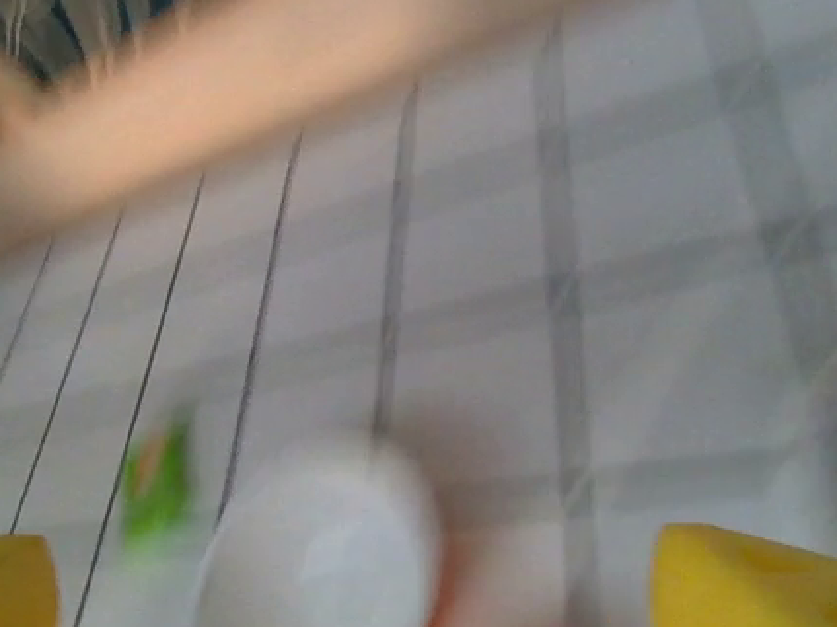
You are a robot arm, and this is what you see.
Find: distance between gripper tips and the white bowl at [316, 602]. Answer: 27.4 centimetres
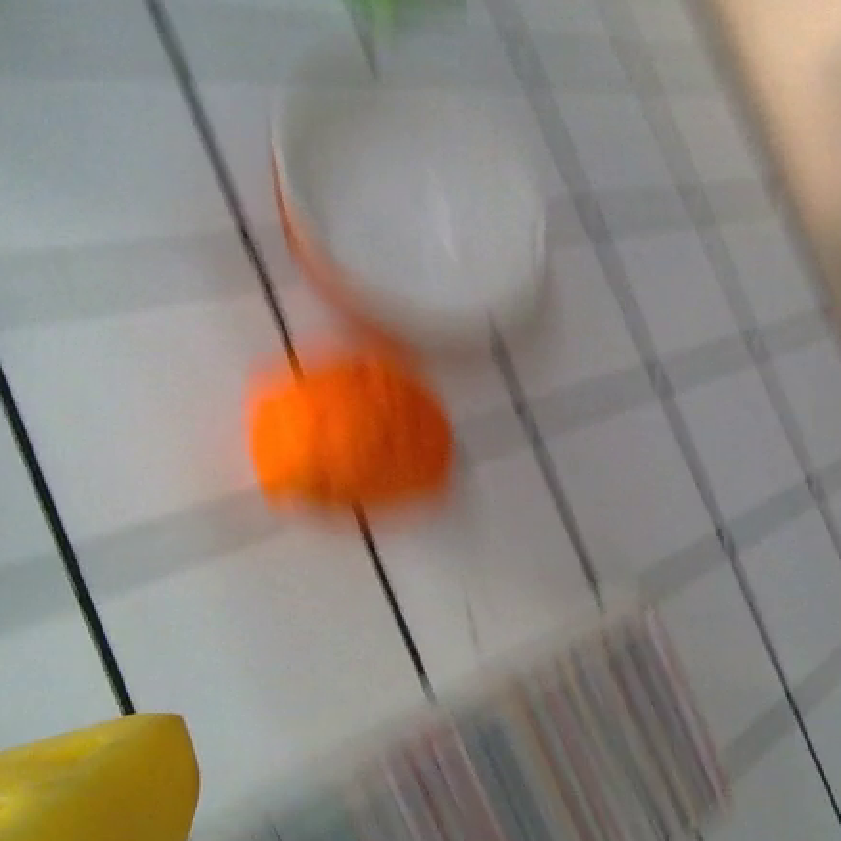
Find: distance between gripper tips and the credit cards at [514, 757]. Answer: 17.3 centimetres
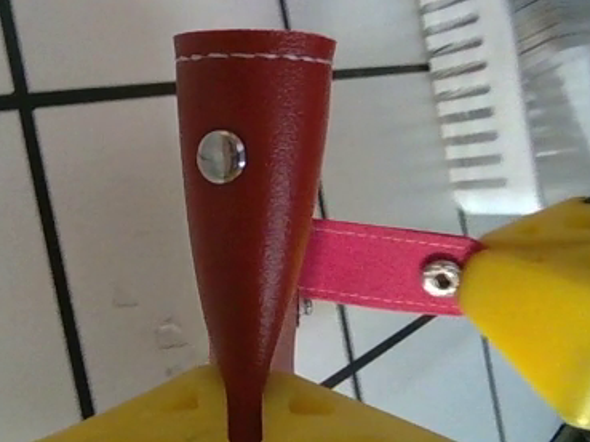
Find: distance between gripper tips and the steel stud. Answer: 4.0 centimetres
